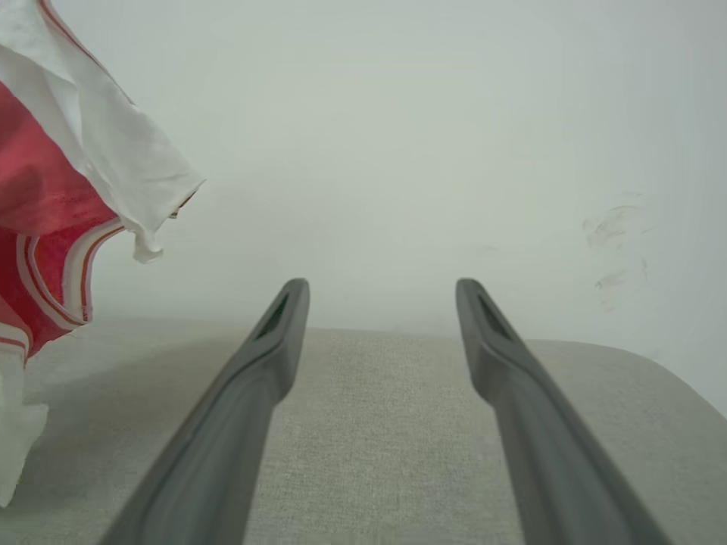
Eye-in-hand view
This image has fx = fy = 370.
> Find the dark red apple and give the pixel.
I can't find the dark red apple in this picture.
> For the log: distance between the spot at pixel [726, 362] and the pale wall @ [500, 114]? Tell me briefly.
Roughly 62.0 centimetres in a straight line.
